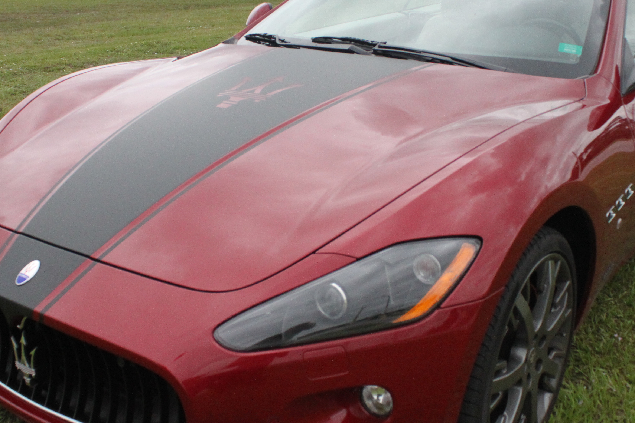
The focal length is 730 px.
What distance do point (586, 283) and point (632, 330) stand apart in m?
0.59

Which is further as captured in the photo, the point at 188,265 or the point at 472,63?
the point at 472,63

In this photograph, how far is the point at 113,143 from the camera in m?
2.12

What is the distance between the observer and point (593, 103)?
2183 mm

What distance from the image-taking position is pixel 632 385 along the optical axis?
2.31m

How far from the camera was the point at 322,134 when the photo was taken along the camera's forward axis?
200cm

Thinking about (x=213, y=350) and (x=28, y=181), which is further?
(x=28, y=181)

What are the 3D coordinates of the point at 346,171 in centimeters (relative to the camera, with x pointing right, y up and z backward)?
(7, 10, -181)

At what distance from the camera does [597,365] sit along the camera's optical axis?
2.42 meters

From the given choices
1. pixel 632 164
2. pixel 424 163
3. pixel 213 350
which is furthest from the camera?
pixel 632 164

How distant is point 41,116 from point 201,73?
556 mm

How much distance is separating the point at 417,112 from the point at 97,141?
938 millimetres

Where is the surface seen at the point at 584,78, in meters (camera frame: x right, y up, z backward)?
(0.85, 0.43, -2.29)

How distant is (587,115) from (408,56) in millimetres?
675

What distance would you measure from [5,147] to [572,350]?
1982 mm

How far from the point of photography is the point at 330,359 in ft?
4.81

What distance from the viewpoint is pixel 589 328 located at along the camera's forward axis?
265 centimetres

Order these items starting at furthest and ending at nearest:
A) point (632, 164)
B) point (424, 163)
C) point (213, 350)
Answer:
point (632, 164) > point (424, 163) > point (213, 350)

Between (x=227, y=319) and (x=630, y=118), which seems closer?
(x=227, y=319)

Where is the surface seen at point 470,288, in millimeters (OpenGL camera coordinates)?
(327, -164, -1555)

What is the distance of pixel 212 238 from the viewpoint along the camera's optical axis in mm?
1648

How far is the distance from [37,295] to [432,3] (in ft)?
6.09

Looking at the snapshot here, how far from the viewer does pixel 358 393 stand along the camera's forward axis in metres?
1.53
